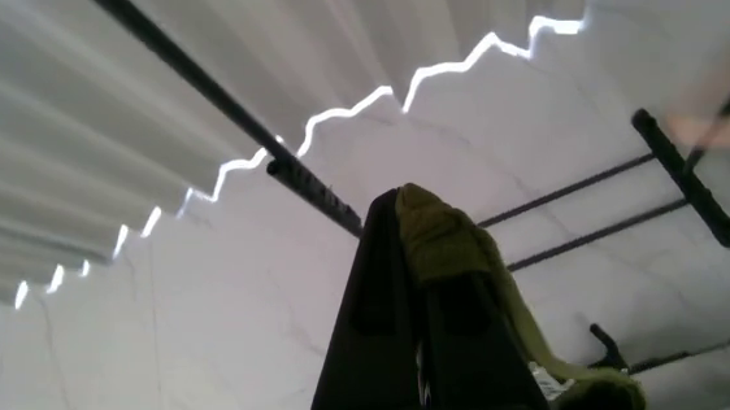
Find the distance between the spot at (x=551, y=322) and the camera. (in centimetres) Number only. 103.7
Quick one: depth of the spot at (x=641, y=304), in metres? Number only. 0.982
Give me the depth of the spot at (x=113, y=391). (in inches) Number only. 57.1
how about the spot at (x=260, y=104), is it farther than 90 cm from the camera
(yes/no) Yes
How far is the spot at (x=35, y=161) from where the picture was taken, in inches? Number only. 47.4
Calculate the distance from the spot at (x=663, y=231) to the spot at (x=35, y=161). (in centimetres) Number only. 171.7
